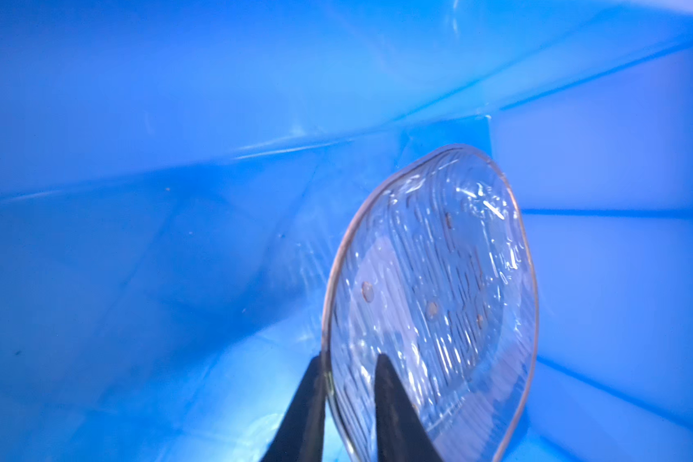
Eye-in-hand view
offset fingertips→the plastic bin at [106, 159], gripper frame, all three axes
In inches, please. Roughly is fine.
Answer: The plastic bin is 3in left, 2in up and 1in forward.
